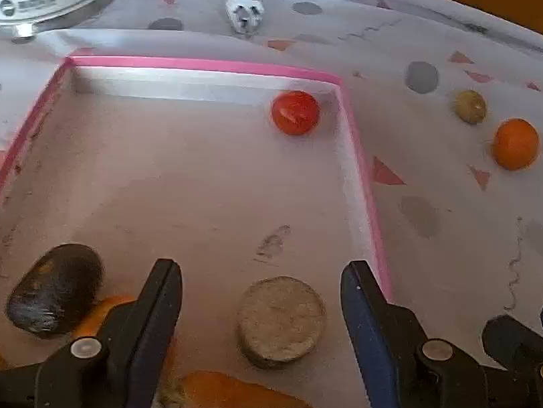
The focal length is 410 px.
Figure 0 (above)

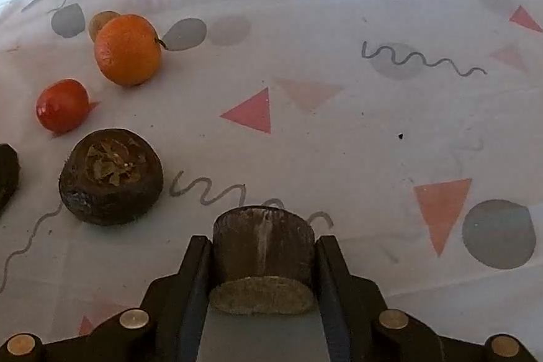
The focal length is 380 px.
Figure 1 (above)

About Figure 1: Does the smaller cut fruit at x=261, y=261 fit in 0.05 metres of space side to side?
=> Yep.
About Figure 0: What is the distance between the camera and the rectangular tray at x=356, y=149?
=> Seen from the camera, the rectangular tray at x=356, y=149 lies at a depth of 0.218 metres.
